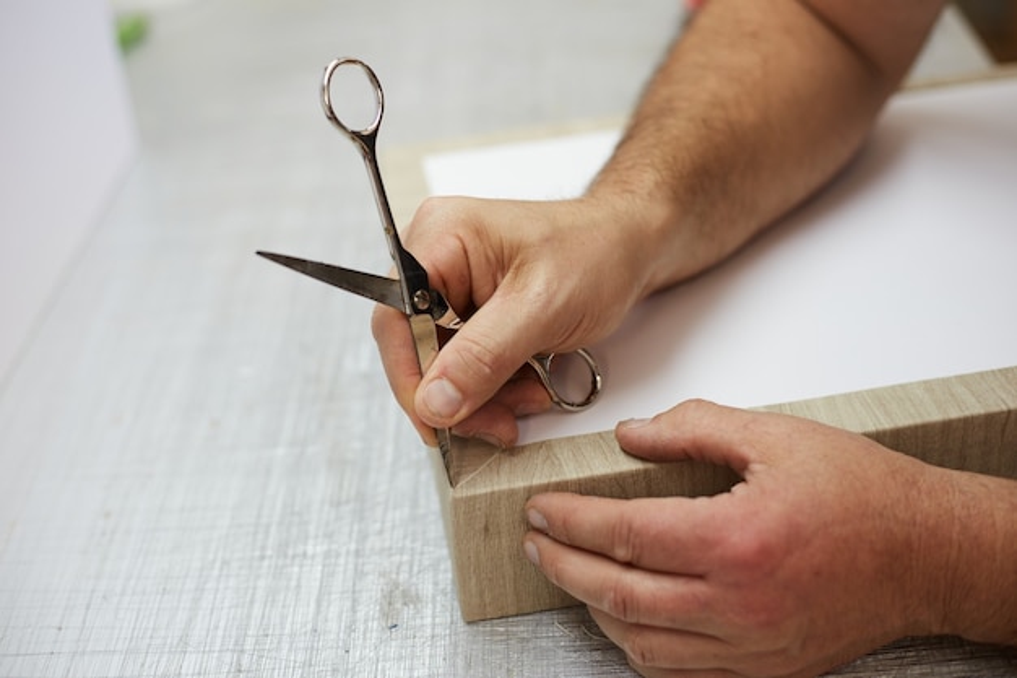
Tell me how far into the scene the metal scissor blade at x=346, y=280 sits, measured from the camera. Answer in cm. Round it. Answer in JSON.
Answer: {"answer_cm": 63}
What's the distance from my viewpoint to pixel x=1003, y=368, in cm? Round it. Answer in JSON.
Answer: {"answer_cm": 68}
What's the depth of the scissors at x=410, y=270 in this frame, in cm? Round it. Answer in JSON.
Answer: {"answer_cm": 63}
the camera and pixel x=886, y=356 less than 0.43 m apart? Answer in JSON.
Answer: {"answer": false}
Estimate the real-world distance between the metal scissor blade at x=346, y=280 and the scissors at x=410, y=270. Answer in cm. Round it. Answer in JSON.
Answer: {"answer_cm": 2}
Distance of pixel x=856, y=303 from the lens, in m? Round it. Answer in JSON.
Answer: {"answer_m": 0.73}
